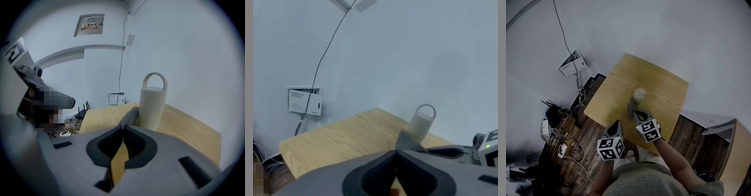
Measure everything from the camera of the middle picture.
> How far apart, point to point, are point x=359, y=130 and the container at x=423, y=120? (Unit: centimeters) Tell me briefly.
The distance is about 26 cm.
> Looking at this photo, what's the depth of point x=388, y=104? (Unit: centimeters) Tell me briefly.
The depth is 67 cm.
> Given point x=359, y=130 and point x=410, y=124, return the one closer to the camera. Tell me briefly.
Point x=410, y=124 is nearer.
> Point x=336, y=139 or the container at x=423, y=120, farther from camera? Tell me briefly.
I think point x=336, y=139.
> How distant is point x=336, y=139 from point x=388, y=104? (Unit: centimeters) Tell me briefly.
Best guess: 45 cm.
